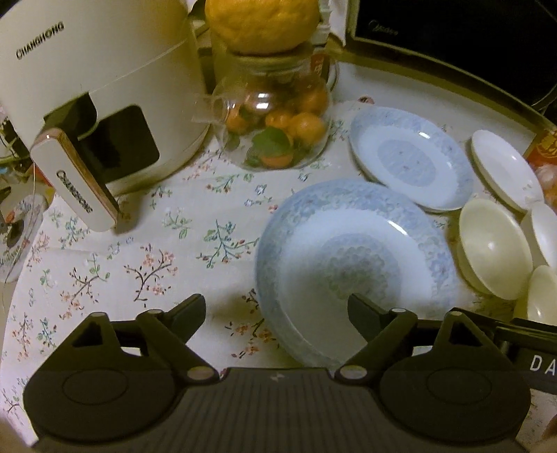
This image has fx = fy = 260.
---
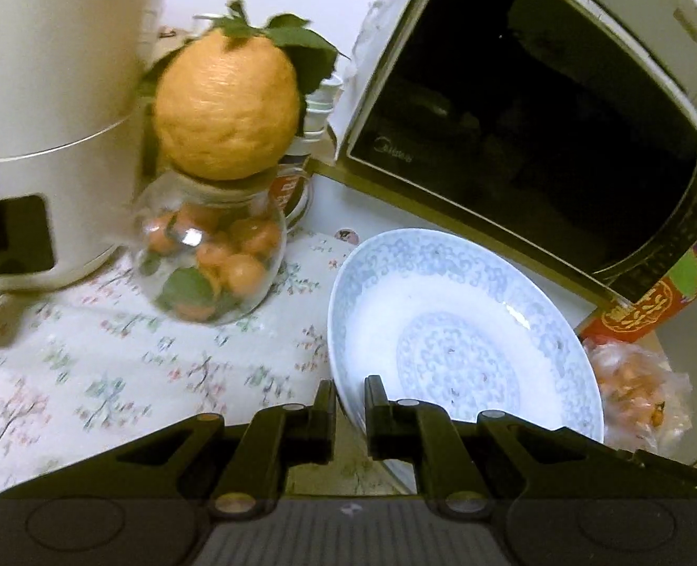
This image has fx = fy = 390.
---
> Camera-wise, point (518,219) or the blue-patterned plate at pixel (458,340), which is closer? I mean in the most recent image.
blue-patterned plate at pixel (458,340)
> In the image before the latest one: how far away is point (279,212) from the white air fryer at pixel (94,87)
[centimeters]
20.3
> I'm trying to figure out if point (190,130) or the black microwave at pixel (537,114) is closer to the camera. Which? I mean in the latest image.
point (190,130)
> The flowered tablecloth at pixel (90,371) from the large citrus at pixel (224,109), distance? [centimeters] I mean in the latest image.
21.0
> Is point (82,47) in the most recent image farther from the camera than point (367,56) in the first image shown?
no
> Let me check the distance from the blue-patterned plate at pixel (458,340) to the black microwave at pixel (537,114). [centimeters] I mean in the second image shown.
23.4
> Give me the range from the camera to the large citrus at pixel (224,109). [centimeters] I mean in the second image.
19.5
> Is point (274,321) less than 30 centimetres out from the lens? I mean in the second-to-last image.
yes
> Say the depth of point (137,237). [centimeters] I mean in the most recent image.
25.5
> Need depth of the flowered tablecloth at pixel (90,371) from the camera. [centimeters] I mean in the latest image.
24.0
